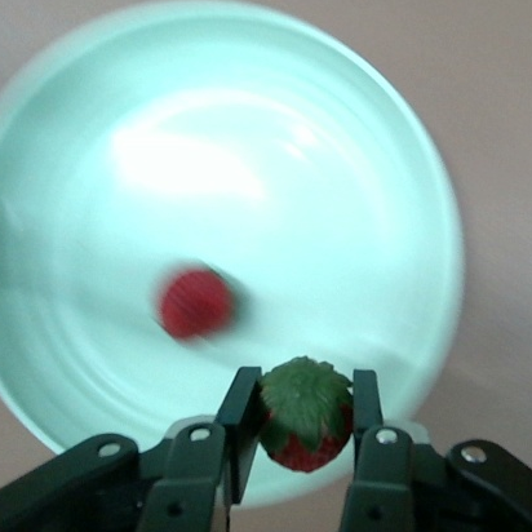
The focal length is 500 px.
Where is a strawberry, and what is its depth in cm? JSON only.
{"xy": [305, 420], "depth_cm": 13.5}
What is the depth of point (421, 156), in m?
0.202
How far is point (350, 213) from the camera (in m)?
0.218
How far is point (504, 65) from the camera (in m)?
0.223
